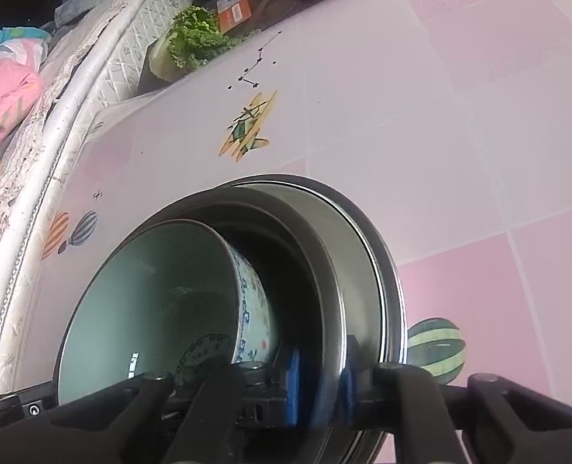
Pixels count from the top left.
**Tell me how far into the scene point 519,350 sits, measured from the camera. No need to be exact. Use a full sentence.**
Relative to the camera, point 519,350 sits at a depth of 15 centimeters.

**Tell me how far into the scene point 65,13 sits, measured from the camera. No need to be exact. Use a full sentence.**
Relative to the camera, point 65,13 sits at a depth of 117 centimeters.

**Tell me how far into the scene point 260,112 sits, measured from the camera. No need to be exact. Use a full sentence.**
Relative to the camera, point 260,112 sits at a depth of 34 centimeters.

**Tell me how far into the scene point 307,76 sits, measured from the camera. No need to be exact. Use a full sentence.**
Relative to the camera, point 307,76 sits at a depth of 34 centimeters.

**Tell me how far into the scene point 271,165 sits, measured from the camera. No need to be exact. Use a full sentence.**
Relative to the camera, point 271,165 sits at a depth of 30 centimeters.

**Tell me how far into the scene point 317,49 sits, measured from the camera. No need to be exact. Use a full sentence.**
Relative to the camera, point 317,49 sits at a depth of 35 centimeters.

